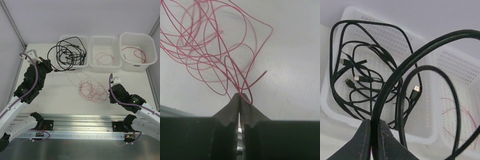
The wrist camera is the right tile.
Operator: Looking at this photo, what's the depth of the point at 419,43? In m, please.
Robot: 0.685 meters
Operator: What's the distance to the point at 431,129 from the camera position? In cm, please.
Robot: 49.8 centimeters
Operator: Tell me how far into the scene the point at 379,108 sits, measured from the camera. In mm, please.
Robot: 133 millimeters
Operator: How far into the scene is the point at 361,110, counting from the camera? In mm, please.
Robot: 474 millimeters
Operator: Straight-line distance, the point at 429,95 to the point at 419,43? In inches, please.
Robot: 7.5 inches
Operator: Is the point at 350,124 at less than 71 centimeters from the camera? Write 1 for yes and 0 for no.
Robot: 1
